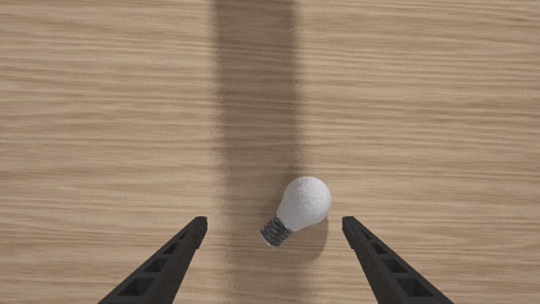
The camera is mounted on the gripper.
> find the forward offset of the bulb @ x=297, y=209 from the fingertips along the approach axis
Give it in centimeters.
About 2.9 cm.
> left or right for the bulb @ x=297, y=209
Right.
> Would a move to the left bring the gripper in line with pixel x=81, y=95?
Yes.
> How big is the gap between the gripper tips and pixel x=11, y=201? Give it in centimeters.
About 18.7 cm.
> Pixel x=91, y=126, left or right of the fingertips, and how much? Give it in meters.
Left 0.120 m.
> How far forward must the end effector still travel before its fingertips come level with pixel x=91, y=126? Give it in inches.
About 2.3 in.
